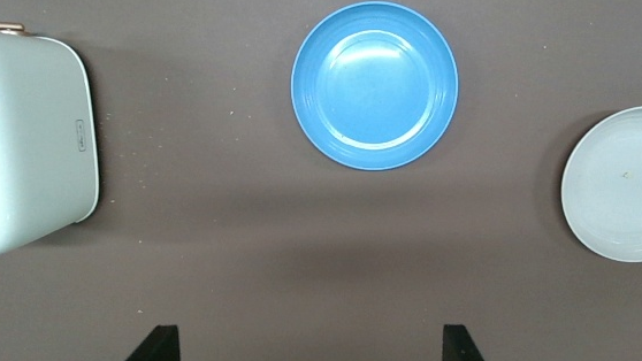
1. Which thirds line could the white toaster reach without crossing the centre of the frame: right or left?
Left
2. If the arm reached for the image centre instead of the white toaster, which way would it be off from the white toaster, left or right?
Right
